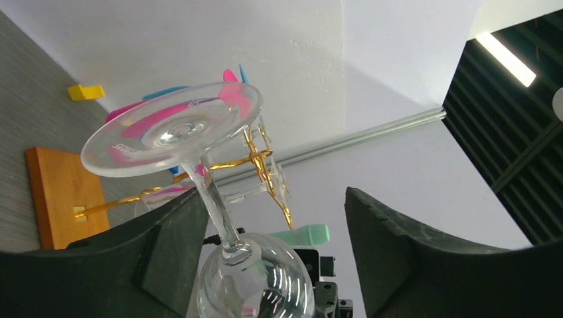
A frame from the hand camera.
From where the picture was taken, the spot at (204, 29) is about 0.590 meters away.
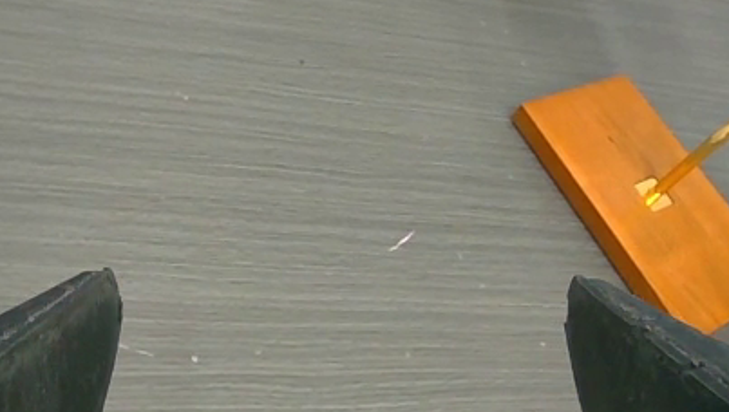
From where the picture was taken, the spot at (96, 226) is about 0.461 meters away.
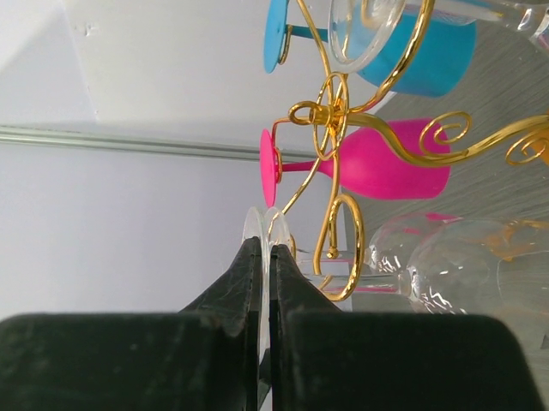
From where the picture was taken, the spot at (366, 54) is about 0.138 meters away.
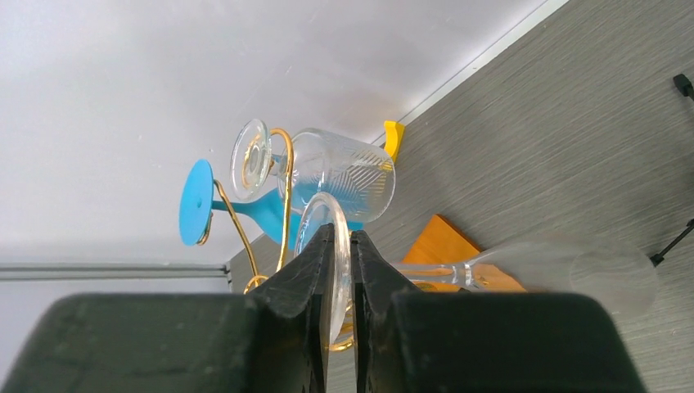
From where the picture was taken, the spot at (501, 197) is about 0.458 meters away.
